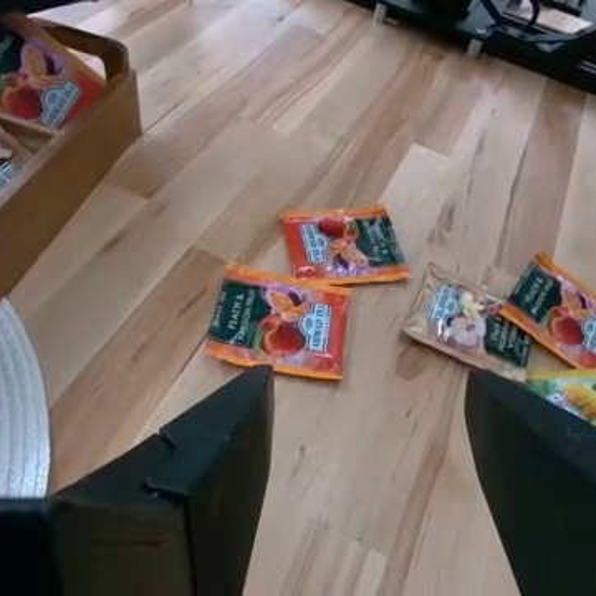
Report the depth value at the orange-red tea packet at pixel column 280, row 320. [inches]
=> The orange-red tea packet at pixel column 280, row 320 sits about 12.0 inches away.
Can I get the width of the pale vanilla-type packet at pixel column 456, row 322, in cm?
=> 7.5 centimeters
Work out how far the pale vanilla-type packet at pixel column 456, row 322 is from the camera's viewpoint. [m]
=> Around 0.326 meters.
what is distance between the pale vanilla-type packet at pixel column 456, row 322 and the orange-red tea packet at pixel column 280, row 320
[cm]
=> I'd say 10.7 centimeters.
